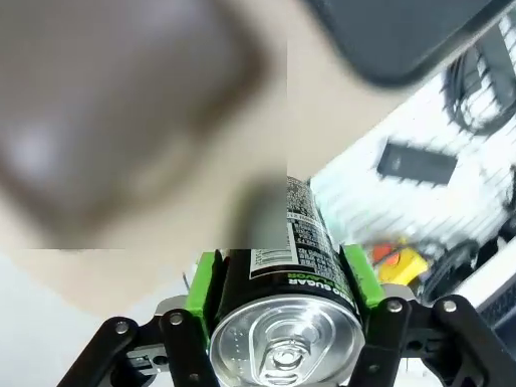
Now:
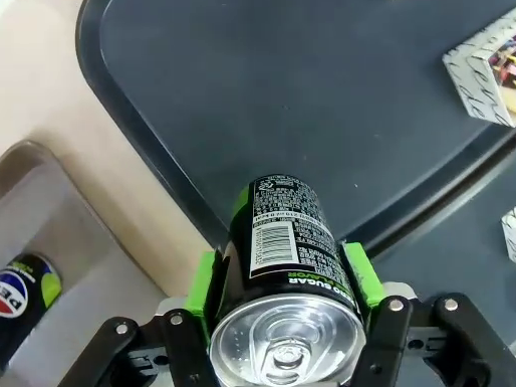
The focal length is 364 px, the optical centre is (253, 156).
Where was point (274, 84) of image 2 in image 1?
out of view
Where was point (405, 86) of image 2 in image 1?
out of view
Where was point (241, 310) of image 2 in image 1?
moved
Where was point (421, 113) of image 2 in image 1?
out of view
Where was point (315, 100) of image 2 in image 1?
out of view
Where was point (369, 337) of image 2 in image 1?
on the gripper
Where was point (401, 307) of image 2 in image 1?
on the gripper
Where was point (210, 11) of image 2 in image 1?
out of view
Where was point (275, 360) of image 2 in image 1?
moved
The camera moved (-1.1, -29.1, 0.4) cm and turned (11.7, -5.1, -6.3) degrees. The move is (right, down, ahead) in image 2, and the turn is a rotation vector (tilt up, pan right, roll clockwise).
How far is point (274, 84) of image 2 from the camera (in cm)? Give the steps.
Same point in image 1: out of view, so can't triangulate
Depth ≈ 23.8 cm
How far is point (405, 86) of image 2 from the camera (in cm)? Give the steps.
Same point in image 1: out of view, so can't triangulate
Depth ≈ 24.0 cm
